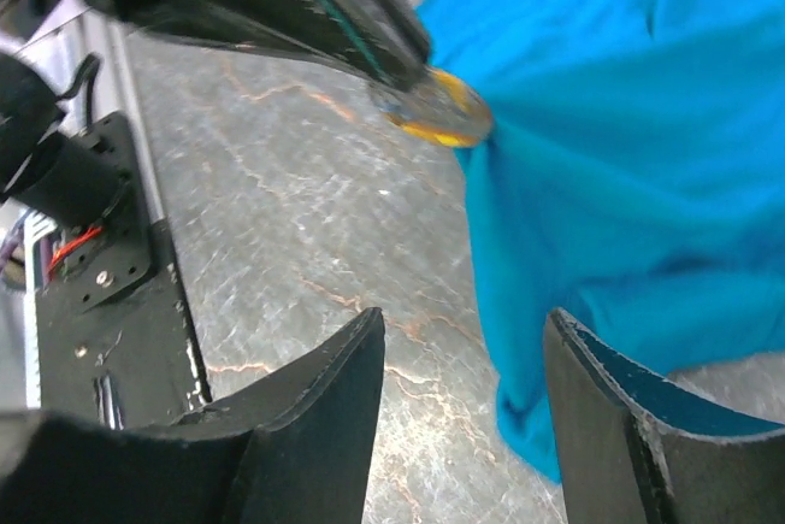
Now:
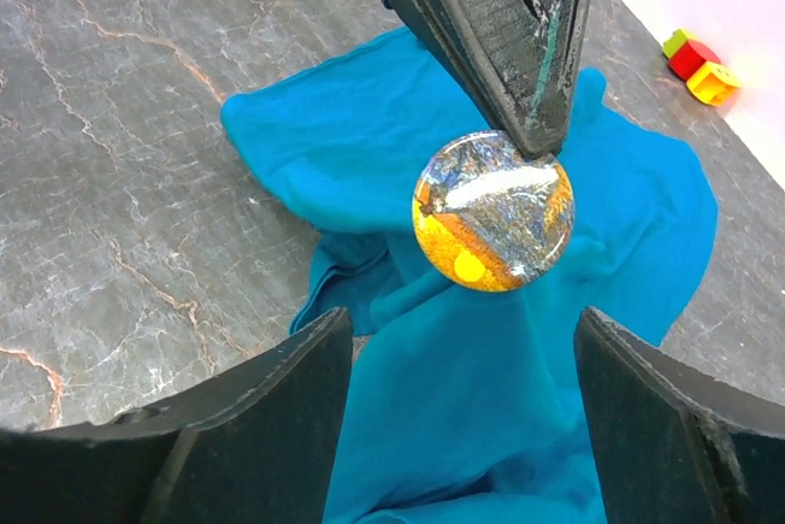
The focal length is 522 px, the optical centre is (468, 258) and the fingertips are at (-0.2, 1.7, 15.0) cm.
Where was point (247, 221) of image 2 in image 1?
[382, 211]
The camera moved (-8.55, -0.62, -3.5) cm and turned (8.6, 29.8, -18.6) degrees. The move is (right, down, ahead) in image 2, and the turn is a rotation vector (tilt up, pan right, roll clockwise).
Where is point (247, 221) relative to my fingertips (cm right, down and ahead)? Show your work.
Match in image 1: (382, 211)
Lens distortion: small
With the camera's turn undone = (382, 211) rotated by (-8.6, -29.8, 18.6) degrees = (64, 205)
Shift in x = 64 - 247 = -183 px
Pixels from centre = 64 - 468 = -404 px
Depth = (focal length * move right - pixels from centre * move ahead) / shift = (522 * (-8.55) - (-404) * (-3.5)) / (-183) = (-4463.1 - 1414) / (-183) = -5877.1 / (-183) = 32.1 cm
Right of the camera = (x - centre x) * depth / focal length = (247 - 468) * 32.1 / 522 = -13.6 cm
Down from the camera = (y - centre y) * depth / focal length = (221 - 258) * 32.1 / 522 = -2.3 cm
From the fingertips = (right, down, depth) - fingertips = (-13.6, -2.3, 32.1) - (-0.2, 1.7, 15.0) = (-13.4, -4.0, 17.1) cm
Is that point where the fingertips would close? no
